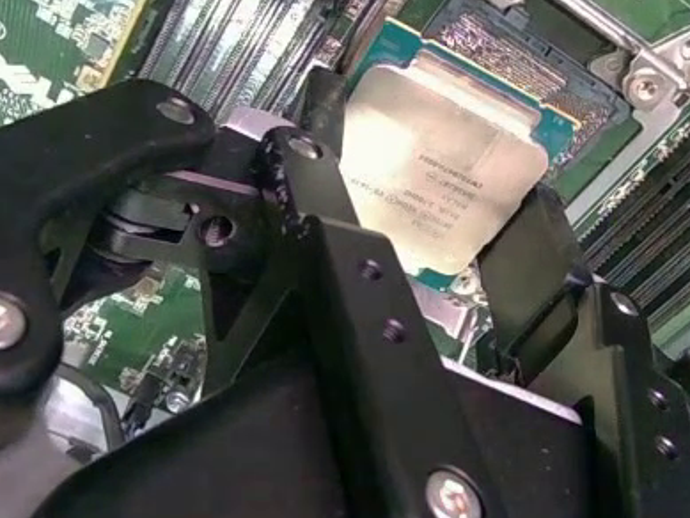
### Of point (368, 236) and point (318, 94), which lies nearer to the camera?
point (368, 236)

### How far is point (639, 469) from where the picture was taken? Give it in mm. Digits only.
80

### Length of the straight line joining point (609, 32) and point (222, 263)? Give it in mm. Digits only.
98

### Compare point (609, 32) with point (222, 263): which one is closer to the camera?
point (222, 263)

